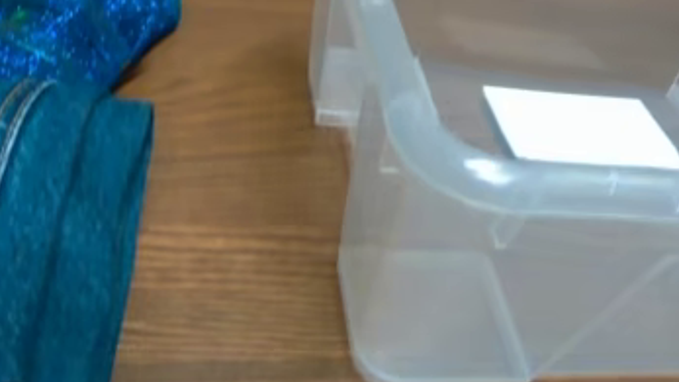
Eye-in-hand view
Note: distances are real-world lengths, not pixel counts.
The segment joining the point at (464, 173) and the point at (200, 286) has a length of 0.16 m.
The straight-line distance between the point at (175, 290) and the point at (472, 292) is 0.13 m.
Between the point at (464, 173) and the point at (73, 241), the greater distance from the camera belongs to the point at (73, 241).
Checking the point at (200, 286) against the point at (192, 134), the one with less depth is the point at (200, 286).
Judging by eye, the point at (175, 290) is 0.28 m from the camera.
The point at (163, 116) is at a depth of 0.36 m.
